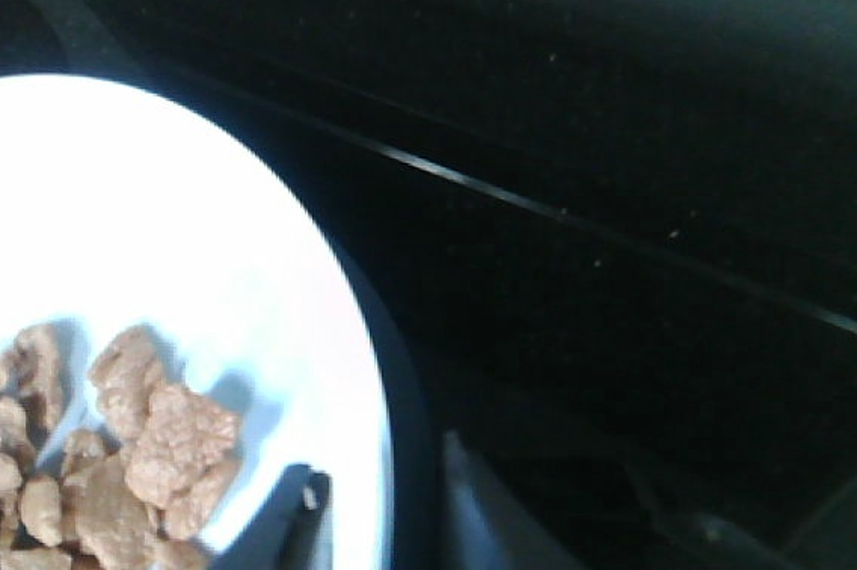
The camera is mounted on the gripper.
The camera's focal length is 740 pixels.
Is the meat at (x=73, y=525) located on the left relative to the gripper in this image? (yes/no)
Yes
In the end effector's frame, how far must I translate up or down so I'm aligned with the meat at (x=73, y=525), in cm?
2.5 down
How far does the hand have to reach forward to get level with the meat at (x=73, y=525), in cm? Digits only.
3.1
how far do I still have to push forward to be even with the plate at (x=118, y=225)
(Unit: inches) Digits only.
3.0
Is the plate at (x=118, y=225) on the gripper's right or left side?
left
